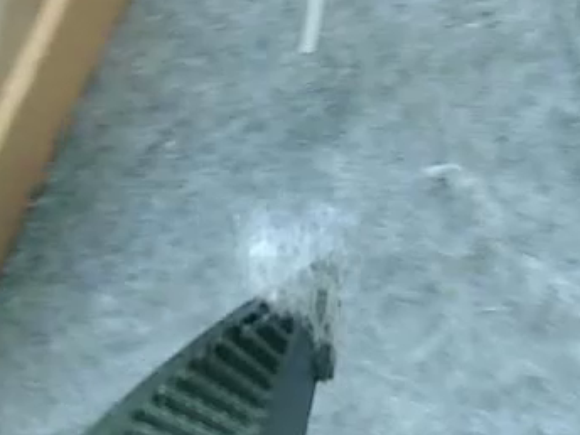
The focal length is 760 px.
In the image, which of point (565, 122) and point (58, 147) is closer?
point (565, 122)

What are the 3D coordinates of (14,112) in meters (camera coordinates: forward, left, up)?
(0.214, 0.075, 0.029)

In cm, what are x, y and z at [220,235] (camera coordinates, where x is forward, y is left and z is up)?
(25.0, 2.3, -0.6)

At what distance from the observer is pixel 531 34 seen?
229 millimetres

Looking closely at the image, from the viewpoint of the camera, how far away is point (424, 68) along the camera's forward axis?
0.236 m

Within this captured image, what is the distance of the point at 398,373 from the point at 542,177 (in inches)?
3.04

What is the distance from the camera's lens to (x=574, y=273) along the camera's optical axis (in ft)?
0.764

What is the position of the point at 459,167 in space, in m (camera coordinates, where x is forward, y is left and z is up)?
(0.236, -0.053, 0.016)

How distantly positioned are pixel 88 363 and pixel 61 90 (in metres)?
0.090

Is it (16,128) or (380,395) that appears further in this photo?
(380,395)

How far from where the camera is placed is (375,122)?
23.9 centimetres

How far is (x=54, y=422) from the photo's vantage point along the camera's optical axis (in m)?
0.264

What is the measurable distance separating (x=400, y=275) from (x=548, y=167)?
0.058 metres

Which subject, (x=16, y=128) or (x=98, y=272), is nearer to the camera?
(x=16, y=128)

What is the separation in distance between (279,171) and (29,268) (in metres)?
0.089

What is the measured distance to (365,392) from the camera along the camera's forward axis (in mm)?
247

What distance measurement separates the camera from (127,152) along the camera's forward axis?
0.253m

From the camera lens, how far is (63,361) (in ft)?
0.859

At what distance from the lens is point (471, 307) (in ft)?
0.783

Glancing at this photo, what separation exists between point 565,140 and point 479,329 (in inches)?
2.57

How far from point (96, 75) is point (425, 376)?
0.144 meters
